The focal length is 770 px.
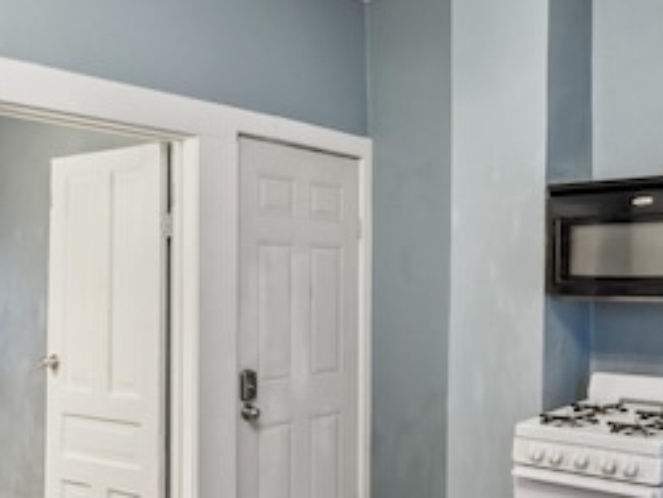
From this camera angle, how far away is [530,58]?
3.03 m

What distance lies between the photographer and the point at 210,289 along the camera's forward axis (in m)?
3.25

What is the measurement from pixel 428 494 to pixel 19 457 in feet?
7.25

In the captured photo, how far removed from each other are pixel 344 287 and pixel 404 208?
0.50 meters

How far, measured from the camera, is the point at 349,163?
3.96 meters

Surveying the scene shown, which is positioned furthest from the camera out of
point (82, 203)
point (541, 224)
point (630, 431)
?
point (82, 203)

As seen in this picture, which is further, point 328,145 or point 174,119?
point 328,145

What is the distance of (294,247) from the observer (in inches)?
144

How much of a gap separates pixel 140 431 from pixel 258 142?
1.32 meters

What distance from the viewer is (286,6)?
3666 mm

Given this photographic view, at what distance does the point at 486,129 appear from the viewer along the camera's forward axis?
10.4 ft

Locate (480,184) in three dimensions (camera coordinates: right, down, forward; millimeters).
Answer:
(635, -263, 3189)

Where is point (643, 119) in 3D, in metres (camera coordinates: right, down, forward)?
(1.26, -0.52, 3.00)

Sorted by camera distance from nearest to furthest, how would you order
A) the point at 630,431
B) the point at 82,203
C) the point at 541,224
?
the point at 630,431 < the point at 541,224 < the point at 82,203

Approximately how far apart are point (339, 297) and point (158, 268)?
951 mm

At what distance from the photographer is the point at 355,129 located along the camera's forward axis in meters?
3.96

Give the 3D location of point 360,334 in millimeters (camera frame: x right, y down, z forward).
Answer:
(167, 441, 3950)

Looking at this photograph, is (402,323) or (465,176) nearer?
(465,176)

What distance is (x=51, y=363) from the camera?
3714 mm

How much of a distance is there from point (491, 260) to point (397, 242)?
2.69 feet

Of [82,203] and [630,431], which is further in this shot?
[82,203]

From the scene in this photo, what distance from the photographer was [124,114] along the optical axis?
3.00 m

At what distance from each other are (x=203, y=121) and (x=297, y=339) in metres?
1.07
